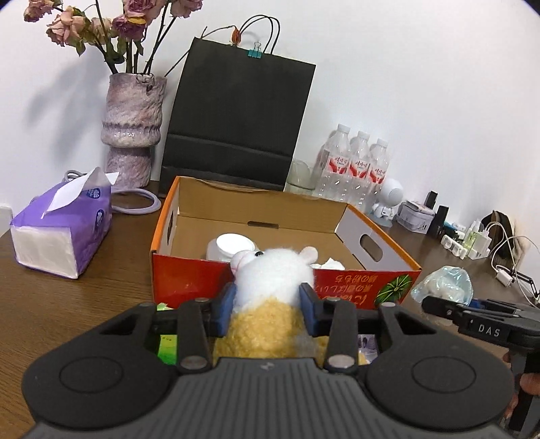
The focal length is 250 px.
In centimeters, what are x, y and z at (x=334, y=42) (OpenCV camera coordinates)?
(16.3, -45.9, 48.9)

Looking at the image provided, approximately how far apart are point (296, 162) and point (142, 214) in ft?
1.245

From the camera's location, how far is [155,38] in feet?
1.361

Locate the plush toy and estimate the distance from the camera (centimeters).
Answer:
(270, 297), 12.6 centimeters

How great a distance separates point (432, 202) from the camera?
0.744 meters

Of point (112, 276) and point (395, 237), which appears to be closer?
point (112, 276)

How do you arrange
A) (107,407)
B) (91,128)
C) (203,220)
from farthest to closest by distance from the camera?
(91,128)
(203,220)
(107,407)

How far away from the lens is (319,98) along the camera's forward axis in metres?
0.557

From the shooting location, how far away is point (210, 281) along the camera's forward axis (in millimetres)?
218

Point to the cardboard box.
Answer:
(368,280)

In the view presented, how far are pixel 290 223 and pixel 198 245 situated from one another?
0.186 meters

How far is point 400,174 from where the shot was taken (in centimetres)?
69.6

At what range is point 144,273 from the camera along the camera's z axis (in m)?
0.271

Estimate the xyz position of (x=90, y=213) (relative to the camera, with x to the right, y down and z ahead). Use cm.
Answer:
(-20.7, -1.5, 24.1)

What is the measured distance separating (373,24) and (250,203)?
0.594 metres

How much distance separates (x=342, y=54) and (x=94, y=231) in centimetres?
64.4

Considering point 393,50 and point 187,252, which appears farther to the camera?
point 393,50

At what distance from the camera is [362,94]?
1.854 feet

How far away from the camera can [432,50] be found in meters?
0.514
